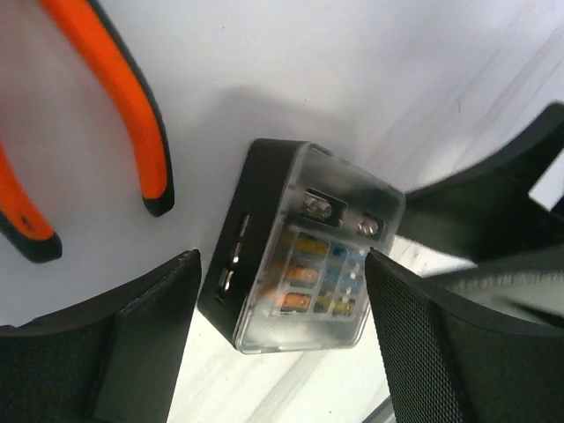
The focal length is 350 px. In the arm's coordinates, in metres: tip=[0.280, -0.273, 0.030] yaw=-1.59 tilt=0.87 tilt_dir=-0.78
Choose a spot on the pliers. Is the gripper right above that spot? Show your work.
Pliers: at (81, 19)
Spot straight below the gripper: (267, 254)
Offset right in the picture ≈ -0.060 m
Offset up in the picture ≈ 0.084 m
Picture right, in the arm's axes = (cos(yaw), sin(yaw)) = (cos(-1.59), sin(-1.59)) = (-0.019, -1.000)
Picture up, in the arm's axes = (-sin(yaw), cos(yaw)) = (1.000, -0.019)
Move = offset right × picture right + offset up × picture up = -0.060 × (-0.019, -1.000) + 0.084 × (1.000, -0.019) = (0.085, 0.058) m
Goal = tip + move = (0.280, -0.273) + (0.085, 0.058) = (0.365, -0.215) m
Distance to move = √(0.085² + 0.058²) = 0.103 m
Lined up (within 0.02 m)? 0.103 ≥ 0.02, so no
